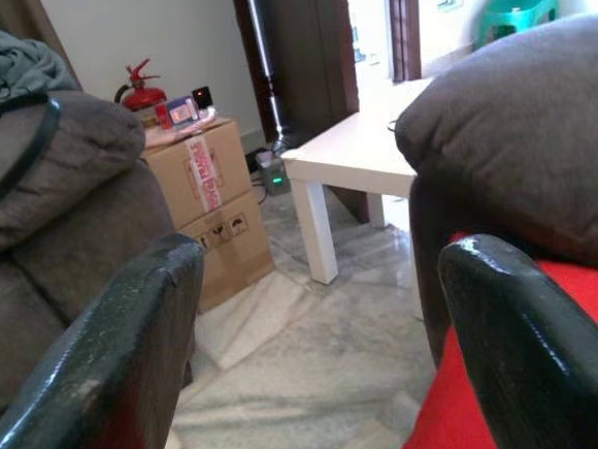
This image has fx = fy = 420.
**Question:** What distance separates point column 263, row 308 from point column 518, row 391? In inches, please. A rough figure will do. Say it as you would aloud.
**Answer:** Thirty-nine inches

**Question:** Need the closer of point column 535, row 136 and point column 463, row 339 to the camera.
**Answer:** Point column 463, row 339

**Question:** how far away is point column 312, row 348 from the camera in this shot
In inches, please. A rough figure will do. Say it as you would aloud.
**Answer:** Thirty-six inches

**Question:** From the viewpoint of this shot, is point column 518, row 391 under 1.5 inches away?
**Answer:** Nope

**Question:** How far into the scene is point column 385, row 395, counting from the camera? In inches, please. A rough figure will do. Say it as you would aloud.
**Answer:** Thirty-one inches

